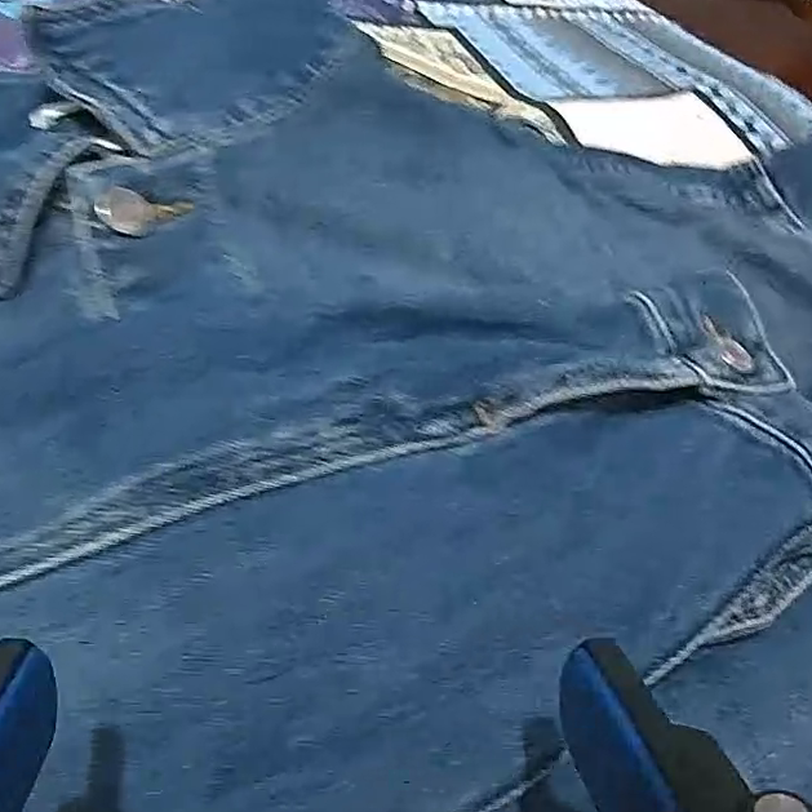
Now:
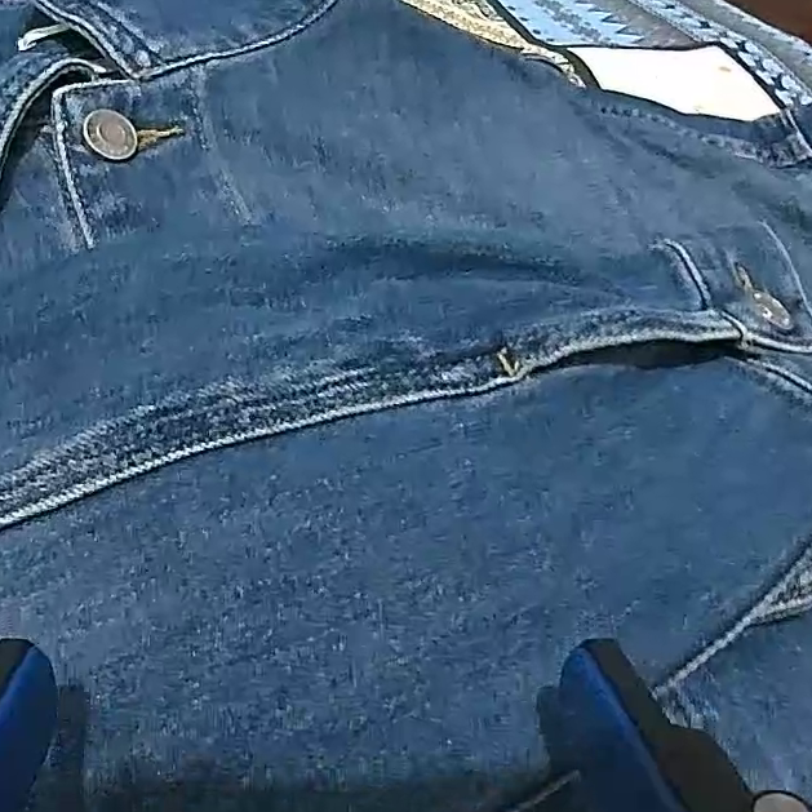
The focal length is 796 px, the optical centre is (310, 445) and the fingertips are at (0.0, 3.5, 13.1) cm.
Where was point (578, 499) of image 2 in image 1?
[552, 535]
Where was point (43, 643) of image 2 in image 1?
[76, 668]
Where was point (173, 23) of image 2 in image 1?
[180, 102]
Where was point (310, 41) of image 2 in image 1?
[307, 118]
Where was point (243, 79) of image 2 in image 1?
[246, 156]
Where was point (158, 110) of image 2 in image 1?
[169, 187]
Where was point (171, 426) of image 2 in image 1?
[190, 481]
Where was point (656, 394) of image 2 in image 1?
[624, 437]
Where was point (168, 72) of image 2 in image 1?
[177, 152]
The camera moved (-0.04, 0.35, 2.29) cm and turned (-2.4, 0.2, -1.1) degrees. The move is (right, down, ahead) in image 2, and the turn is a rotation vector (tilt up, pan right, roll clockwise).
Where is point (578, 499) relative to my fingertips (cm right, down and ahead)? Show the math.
In image 1: (552, 535)
Lens distortion: too large to triangulate
Estimated depth ≈ 16.0 cm
Right of the camera ≈ 5.6 cm
Down from the camera ≈ 1.1 cm
Offset = (right, down, depth) - fingertips = (5.6, 1.1, 16.0) - (0.0, 3.5, 13.1) = (5.6, -2.4, 2.9) cm
Would closing now pinch that exact spot? no
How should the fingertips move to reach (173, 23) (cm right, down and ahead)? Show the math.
In image 1: (180, 102)
Lens distortion: too large to triangulate
Estimated depth ≈ 20.9 cm
Right of the camera ≈ -4.0 cm
Down from the camera ≈ -12.5 cm
Offset = (right, down, depth) - fingertips = (-4.0, -12.5, 20.9) - (0.0, 3.5, 13.1) = (-4.0, -16.0, 7.8) cm
Would closing now pinch that exact spot? no
